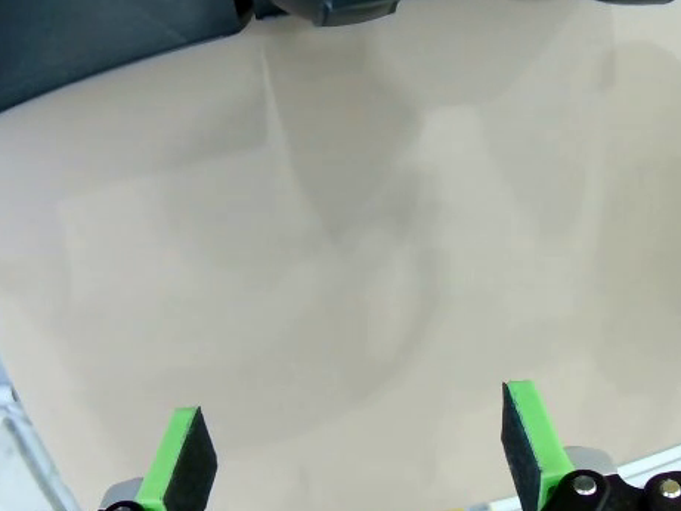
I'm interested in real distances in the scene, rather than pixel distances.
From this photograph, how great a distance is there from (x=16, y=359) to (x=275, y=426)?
20.6 cm

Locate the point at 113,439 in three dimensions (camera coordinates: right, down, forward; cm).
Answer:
(-18.0, 14.5, 38.1)

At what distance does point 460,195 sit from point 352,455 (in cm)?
21.2

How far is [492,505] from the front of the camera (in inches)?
23.69

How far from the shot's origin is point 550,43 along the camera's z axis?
0.30 meters

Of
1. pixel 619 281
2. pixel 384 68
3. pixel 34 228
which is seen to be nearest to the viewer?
pixel 384 68

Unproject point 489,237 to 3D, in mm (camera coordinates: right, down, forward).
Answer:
(96, -12, 339)

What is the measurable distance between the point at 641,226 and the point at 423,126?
176mm

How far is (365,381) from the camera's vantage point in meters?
0.37

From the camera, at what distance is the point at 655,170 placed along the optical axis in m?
0.33

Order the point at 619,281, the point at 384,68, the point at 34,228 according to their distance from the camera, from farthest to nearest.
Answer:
the point at 619,281, the point at 34,228, the point at 384,68

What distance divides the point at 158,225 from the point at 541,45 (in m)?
0.26

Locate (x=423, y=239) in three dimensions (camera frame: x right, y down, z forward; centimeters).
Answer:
(5.2, -1.0, 33.7)

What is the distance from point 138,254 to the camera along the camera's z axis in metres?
0.33

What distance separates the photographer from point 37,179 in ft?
1.02

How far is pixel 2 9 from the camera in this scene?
8.30 inches

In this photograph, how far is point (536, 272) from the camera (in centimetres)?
34.9

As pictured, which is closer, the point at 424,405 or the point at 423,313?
the point at 423,313

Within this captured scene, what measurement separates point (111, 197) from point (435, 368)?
0.810 ft

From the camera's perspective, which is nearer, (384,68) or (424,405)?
(384,68)

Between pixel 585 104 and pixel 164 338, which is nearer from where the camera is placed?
pixel 585 104

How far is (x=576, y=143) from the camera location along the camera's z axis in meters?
0.32

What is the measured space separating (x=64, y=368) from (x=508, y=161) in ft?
1.13
